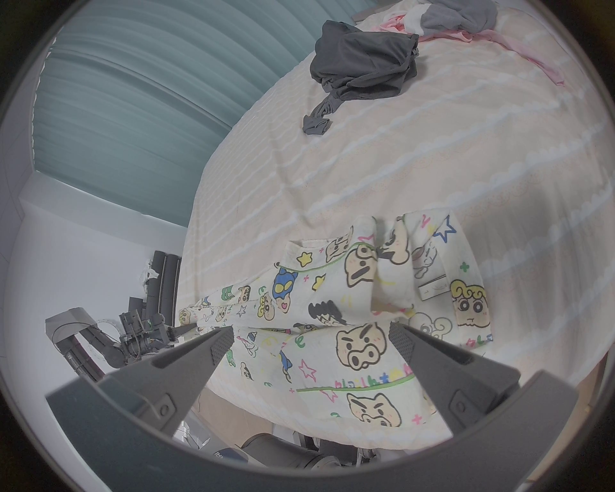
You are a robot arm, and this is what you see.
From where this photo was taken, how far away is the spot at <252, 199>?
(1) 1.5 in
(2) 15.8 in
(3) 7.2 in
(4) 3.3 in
2
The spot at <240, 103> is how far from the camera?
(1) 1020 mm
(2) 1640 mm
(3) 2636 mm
1
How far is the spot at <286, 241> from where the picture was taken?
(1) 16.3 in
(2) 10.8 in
2
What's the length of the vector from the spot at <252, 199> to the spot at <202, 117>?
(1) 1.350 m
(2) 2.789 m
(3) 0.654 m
1
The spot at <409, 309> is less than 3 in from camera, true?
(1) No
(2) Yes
1
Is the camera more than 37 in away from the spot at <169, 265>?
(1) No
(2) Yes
2
